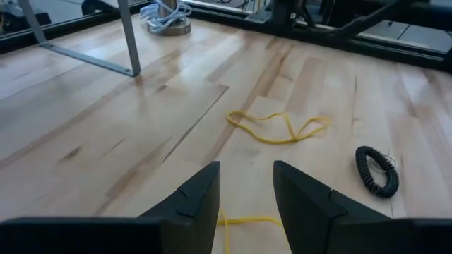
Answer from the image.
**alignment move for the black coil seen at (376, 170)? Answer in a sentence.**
The horizontal and vertical correction to target the black coil seen at (376, 170) is 14.6 cm right and 6.6 cm down.

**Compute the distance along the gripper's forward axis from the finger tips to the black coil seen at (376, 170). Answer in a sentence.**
The black coil seen at (376, 170) lies ahead of the gripper tips, along the gripper axis, by 11.3 cm.

